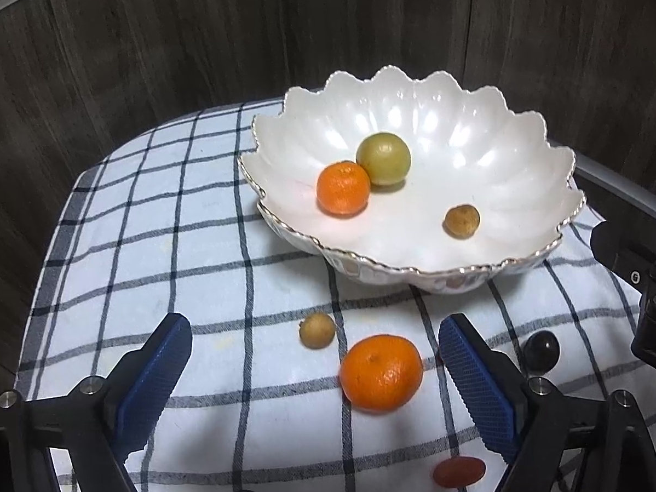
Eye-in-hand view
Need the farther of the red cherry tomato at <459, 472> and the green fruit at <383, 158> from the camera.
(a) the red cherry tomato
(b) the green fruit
(b) the green fruit
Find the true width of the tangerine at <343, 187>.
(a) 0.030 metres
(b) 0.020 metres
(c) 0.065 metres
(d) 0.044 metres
(d) 0.044 metres
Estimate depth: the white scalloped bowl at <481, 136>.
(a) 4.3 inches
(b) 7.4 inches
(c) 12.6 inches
(c) 12.6 inches
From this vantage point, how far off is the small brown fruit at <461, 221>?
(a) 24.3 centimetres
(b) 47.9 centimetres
(a) 24.3 centimetres
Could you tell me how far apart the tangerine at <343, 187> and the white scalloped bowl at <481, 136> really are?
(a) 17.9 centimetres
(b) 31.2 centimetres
(a) 17.9 centimetres
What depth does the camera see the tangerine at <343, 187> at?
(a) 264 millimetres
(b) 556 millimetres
(a) 264 millimetres
